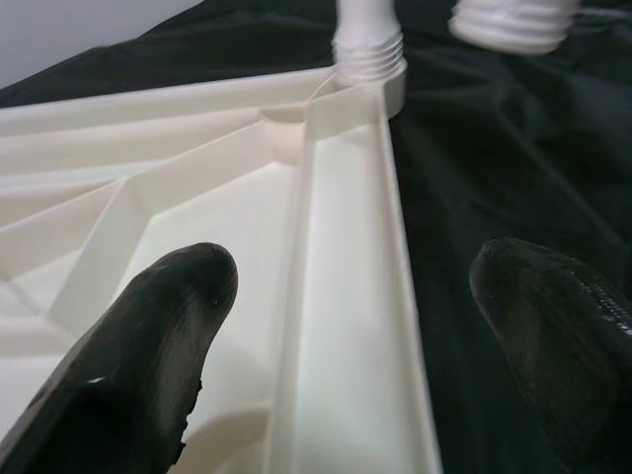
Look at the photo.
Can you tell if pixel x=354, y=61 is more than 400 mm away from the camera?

No

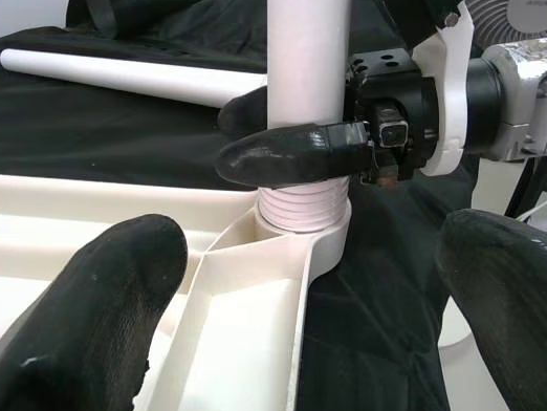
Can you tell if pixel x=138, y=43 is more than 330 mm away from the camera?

Yes

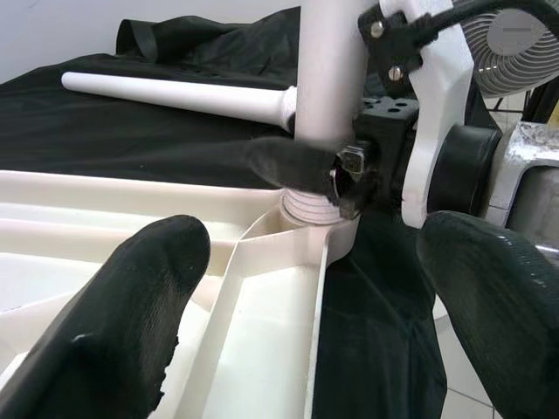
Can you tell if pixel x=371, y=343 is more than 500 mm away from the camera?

No

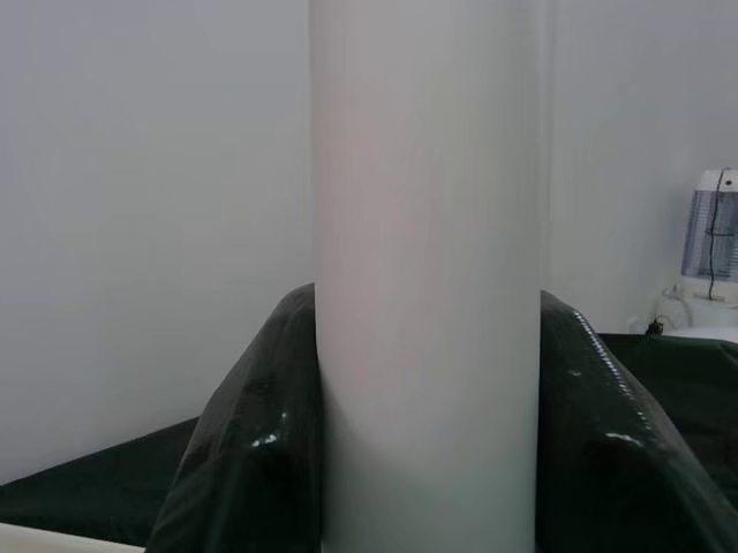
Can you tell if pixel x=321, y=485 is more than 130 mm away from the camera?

No

